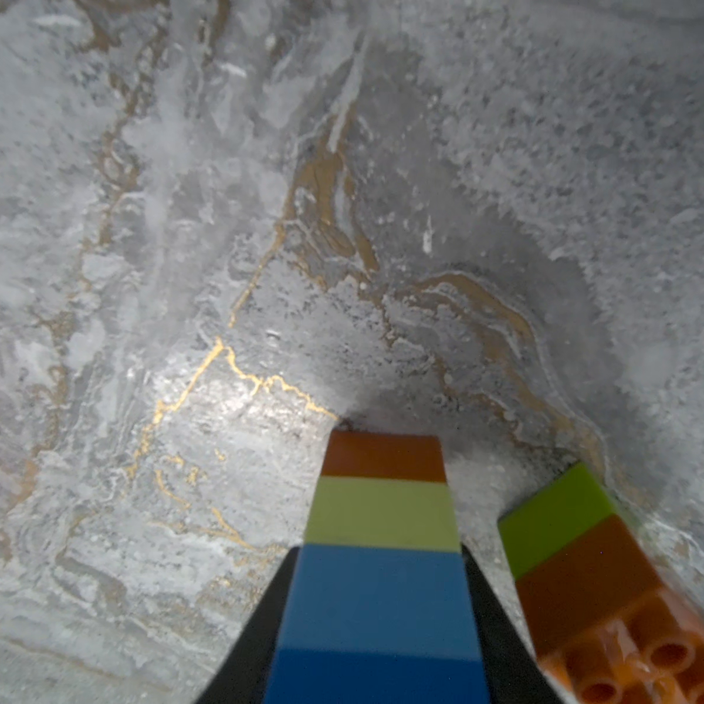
- Moving the lime green lego brick at (571, 504) so it sits at the blue brick at (312, 676): farther from the camera, or closer to the camera?
- Closer
- In the photo, is the lime green lego brick at (571, 504) further right or further left than the blue brick at (312, 676)?
- Right
